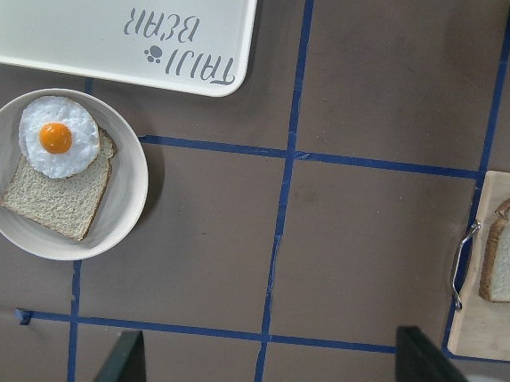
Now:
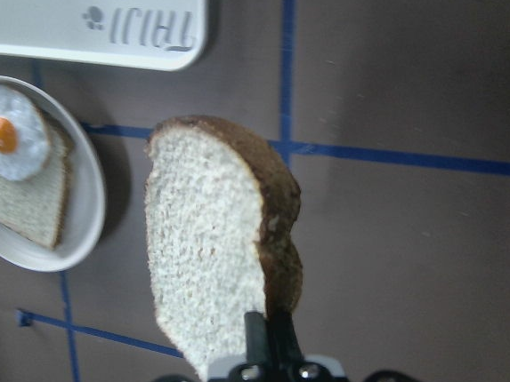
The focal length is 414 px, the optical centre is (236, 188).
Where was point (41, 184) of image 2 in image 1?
[82, 182]
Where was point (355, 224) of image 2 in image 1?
[336, 210]
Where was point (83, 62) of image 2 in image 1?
[135, 84]
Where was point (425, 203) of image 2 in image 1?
[379, 194]
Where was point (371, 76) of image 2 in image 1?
[349, 111]
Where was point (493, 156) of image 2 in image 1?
[418, 164]
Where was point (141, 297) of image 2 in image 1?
[159, 282]
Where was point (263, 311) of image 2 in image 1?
moved
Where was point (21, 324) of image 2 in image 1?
[18, 324]
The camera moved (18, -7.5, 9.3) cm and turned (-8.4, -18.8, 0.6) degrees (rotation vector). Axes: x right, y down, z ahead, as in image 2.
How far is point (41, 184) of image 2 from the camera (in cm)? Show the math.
Same point in image 1: (82, 182)
Lens distortion: small
Without the rotation = (82, 182) rotated by (8.4, 18.8, -0.6) degrees = (223, 123)
Parallax in x = 223 - 41 = 182 px
Pixels from centre = 223 - 236 = -13 px
Depth = (focal length * move right - pixels from centre * move ahead) / parallax = (414 * 18 - (-13) * 9.3) / 182 = (7452 - (-120.9)) / 182 = 7572.9 / 182 = 41.6 cm
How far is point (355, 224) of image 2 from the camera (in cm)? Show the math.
Same point in image 1: (336, 210)
Lens distortion: small
Without the rotation = (336, 210) rotated by (8.4, 18.8, -0.6) degrees = (499, 145)
Parallax in x = 499 - 355 = 144 px
Pixels from centre = 499 - 236 = 263 px
Depth = (focal length * move right - pixels from centre * move ahead) / parallax = (414 * 18 - 263 * 9.3) / 144 = (7452 - 2445.9) / 144 = 5006.1 / 144 = 34.8 cm
